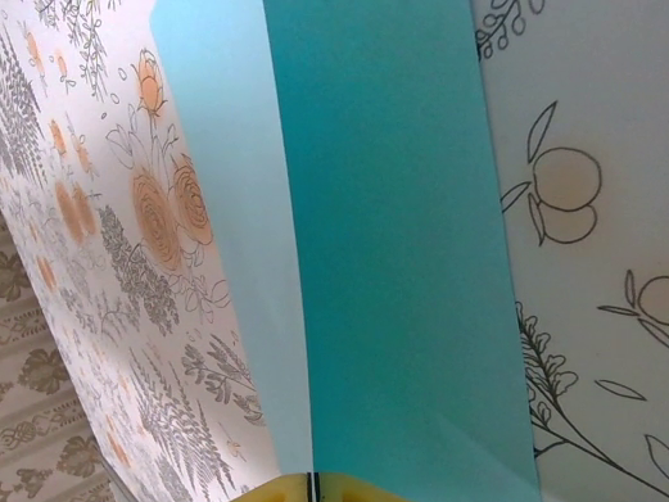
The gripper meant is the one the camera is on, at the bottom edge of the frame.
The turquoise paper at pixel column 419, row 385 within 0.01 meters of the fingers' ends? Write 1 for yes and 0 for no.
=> 0
